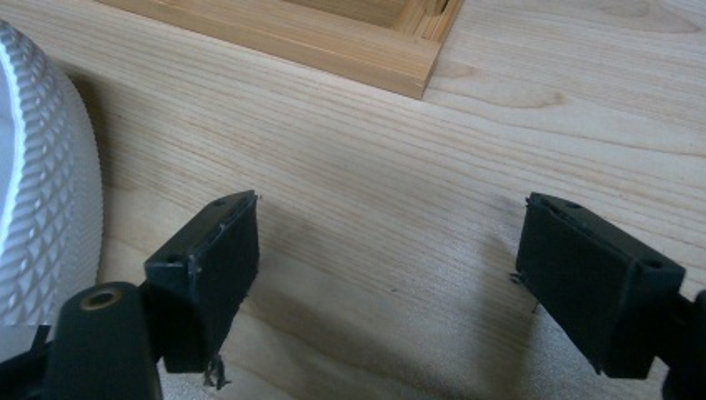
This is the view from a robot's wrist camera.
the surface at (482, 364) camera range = 92 millimeters
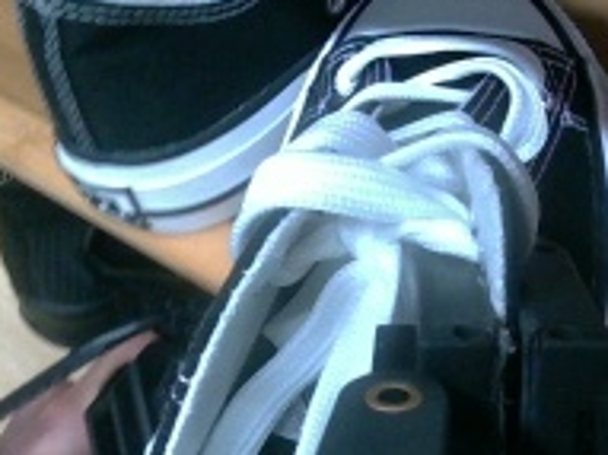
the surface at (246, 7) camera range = 189 millimeters
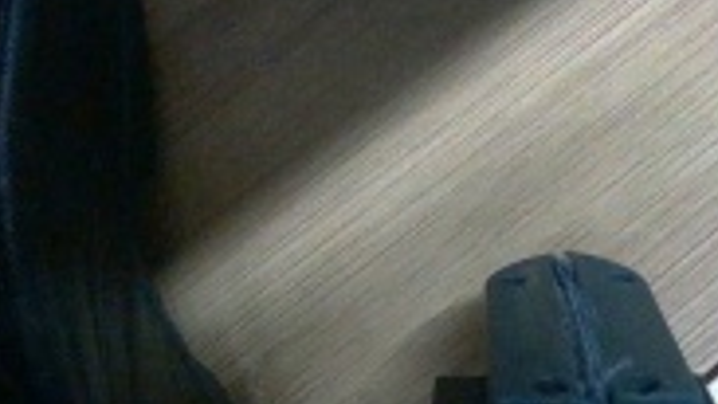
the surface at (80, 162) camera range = 129 millimeters
